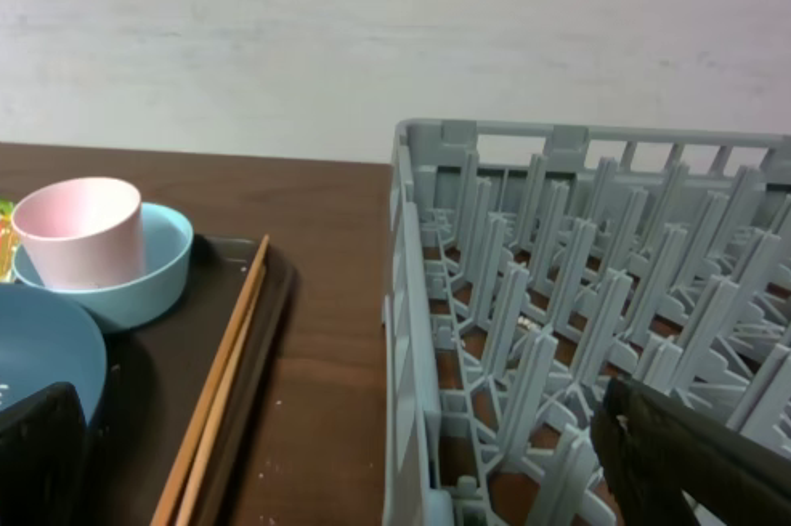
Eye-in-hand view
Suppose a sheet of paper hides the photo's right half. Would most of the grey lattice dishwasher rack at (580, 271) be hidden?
yes

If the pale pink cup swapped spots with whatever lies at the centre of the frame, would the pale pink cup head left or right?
right

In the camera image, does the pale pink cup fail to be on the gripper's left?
no

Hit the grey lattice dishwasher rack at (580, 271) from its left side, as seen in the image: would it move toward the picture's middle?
no

